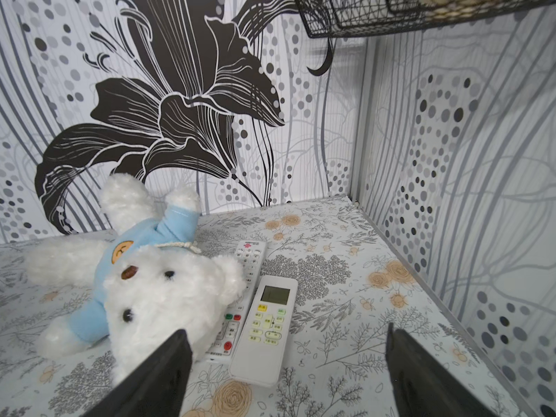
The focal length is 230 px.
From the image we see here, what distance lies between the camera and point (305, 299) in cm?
32.7

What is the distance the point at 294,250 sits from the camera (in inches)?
16.17

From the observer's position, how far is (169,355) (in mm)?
80

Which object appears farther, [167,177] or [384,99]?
[167,177]

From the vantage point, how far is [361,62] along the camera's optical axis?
46.0 cm

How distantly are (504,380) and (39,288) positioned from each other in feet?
2.168

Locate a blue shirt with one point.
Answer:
(135, 235)

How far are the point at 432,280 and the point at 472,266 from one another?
83 mm

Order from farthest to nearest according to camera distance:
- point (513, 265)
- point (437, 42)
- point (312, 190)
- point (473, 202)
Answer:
point (312, 190) → point (437, 42) → point (473, 202) → point (513, 265)

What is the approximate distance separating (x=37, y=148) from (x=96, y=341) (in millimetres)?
374

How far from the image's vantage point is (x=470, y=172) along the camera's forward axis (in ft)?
0.976

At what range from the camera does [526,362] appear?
0.255 metres

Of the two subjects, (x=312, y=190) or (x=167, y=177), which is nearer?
(x=167, y=177)

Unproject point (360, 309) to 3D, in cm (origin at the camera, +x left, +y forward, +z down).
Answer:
(-11.2, 30.9, 12.7)

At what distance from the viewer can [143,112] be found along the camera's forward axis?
448 mm

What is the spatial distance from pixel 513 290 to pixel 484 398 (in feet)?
0.398

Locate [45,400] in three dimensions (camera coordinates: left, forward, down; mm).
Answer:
(238, 253, 184)

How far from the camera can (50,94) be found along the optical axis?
1.362 ft
